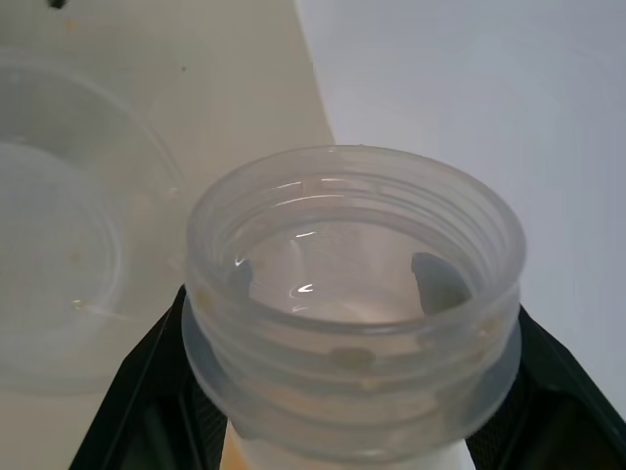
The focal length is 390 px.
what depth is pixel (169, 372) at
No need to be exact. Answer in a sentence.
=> Along the camera's viewing axis, pixel (169, 372) is 6 cm out.
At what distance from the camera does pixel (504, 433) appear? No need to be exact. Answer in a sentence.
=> The depth at pixel (504, 433) is 7 cm.
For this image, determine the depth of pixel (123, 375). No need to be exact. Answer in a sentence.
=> The camera is separated from pixel (123, 375) by 6 cm.
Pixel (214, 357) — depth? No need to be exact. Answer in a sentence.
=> The depth at pixel (214, 357) is 6 cm.
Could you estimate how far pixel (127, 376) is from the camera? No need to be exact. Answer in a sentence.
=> The range from the camera to pixel (127, 376) is 6 cm.
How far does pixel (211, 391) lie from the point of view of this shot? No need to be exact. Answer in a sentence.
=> The depth at pixel (211, 391) is 6 cm.
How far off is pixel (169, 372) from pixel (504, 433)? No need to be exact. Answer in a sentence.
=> Pixel (504, 433) and pixel (169, 372) sit about 6 cm from each other.
